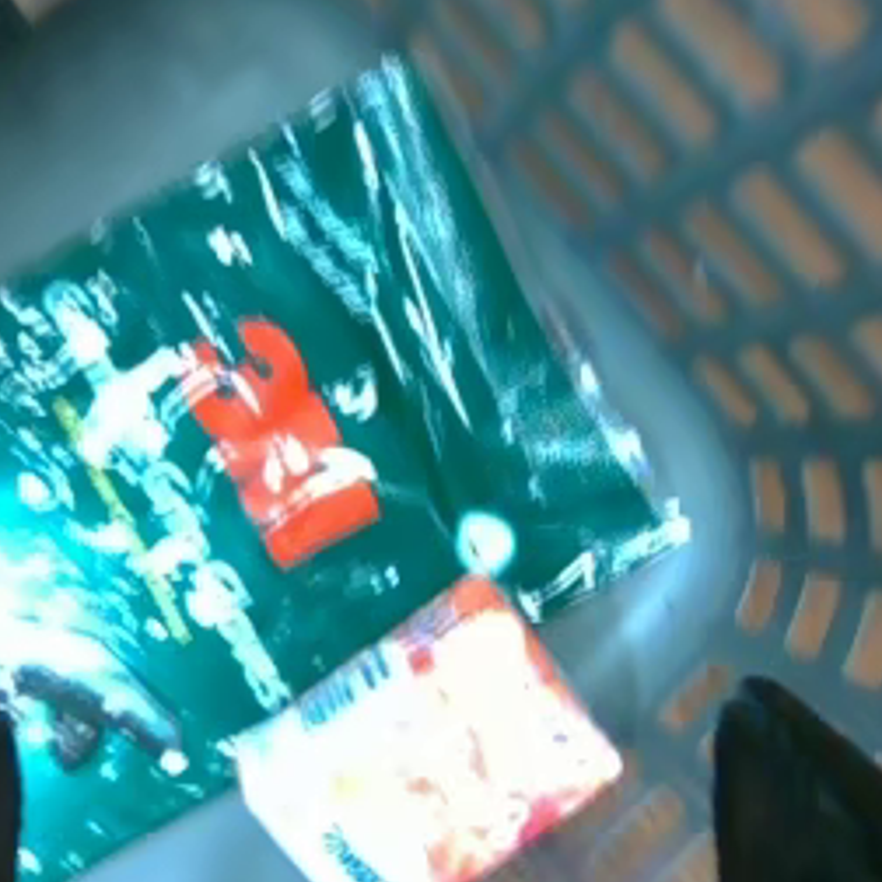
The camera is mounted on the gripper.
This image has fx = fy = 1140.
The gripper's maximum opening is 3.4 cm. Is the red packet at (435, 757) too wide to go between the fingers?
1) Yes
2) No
1
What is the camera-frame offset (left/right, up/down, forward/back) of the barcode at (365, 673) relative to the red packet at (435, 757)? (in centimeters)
left 1.6 cm, up 1.8 cm and forward 0.4 cm
